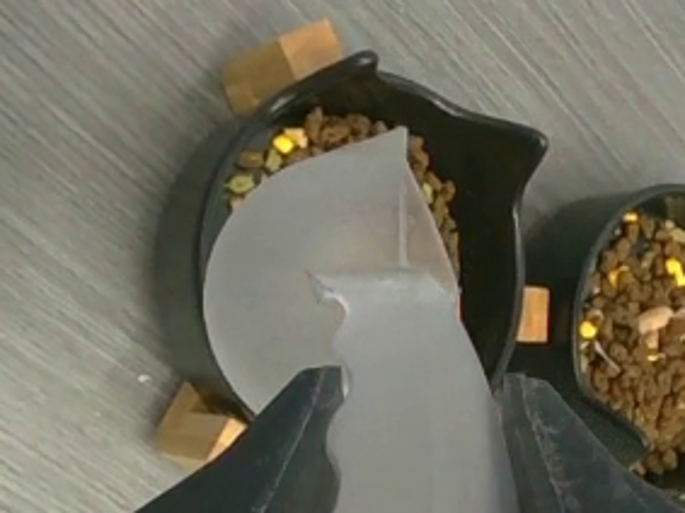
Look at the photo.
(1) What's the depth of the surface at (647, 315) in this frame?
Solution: ~0.420 m.
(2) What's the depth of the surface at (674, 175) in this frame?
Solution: ~0.495 m.
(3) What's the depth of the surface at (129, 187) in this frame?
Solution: ~0.351 m.
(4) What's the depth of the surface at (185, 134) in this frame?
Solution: ~0.362 m.
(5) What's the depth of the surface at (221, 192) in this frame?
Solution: ~0.327 m.
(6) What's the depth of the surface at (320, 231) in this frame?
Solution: ~0.189 m.
